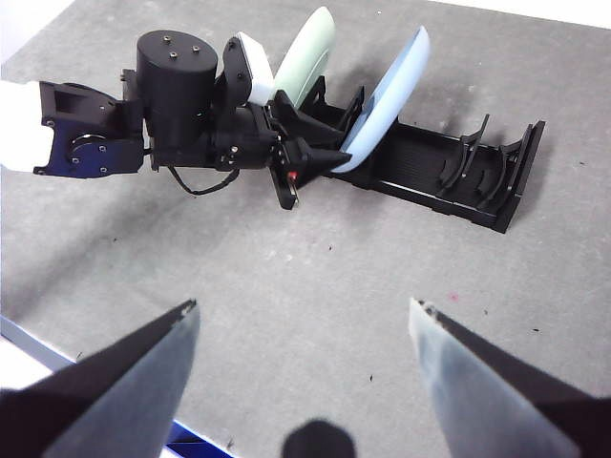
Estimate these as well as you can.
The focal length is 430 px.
What is the depth value of the pale green plate at (307, 52)? Use a full sentence. Seen from the camera, the pale green plate at (307, 52) lies at a depth of 46.5 cm.
For this image, determine the depth of the pale blue plate at (387, 95). Use a full sentence. The pale blue plate at (387, 95) lies at roughly 44.2 cm from the camera.
Which sits closer to the camera, the plate rack at (449, 172) or the spot at pixel (11, 59), in this frame? Use a full sentence. In the depth comparison of the plate rack at (449, 172) and the spot at pixel (11, 59), the closer one is the plate rack at (449, 172).
How far is the spot at pixel (161, 284) located from the pale blue plate at (387, 95)? Use a full sentence. The spot at pixel (161, 284) and the pale blue plate at (387, 95) are 35.9 cm apart.
Are the camera and the spot at pixel (313, 430) separated by more than 20 cm? Answer yes or no. yes
Depth to the spot at pixel (253, 214), please. Use a full sentence. The spot at pixel (253, 214) lies at roughly 59.1 cm from the camera.
